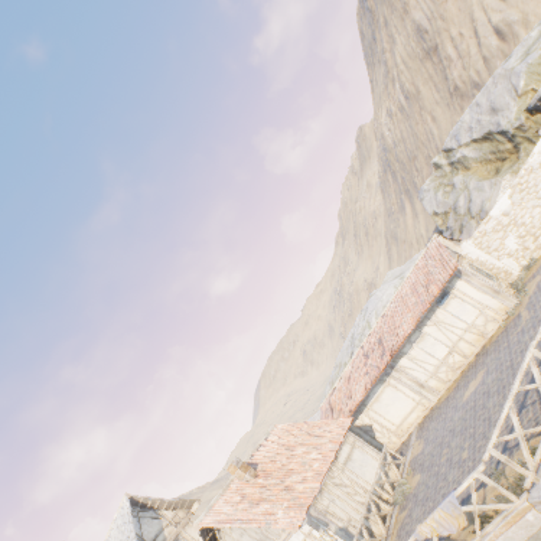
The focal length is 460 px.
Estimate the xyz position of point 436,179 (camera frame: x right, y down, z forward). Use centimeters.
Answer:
(1118, -580, 3253)

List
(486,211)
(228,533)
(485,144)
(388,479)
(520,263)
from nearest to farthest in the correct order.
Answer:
(228,533)
(388,479)
(520,263)
(486,211)
(485,144)

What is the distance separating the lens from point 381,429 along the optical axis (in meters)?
23.4

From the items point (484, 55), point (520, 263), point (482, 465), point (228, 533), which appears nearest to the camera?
point (482, 465)

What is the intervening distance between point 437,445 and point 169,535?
13638 millimetres

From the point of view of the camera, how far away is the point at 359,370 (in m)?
24.6

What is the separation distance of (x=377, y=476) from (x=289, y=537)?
15.9ft

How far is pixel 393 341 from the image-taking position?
22195mm

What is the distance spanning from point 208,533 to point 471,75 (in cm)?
4692

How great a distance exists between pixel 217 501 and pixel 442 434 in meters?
9.35

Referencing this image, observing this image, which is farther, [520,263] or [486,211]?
[486,211]

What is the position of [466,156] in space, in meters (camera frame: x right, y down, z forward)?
(11.36, -6.31, 28.18)

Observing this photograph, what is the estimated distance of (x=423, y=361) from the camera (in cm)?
2195

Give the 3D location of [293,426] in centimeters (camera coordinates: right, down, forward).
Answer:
(116, 791, 2223)

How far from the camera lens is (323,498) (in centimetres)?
1617

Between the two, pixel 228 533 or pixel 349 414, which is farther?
pixel 349 414

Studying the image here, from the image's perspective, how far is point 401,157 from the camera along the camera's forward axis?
2752 inches

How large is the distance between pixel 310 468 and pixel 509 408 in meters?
9.96

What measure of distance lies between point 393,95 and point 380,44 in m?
13.6

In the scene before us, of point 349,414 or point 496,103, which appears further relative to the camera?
point 496,103

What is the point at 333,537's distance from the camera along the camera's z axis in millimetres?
13824

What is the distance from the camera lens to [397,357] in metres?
22.4

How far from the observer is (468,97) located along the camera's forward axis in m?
49.3
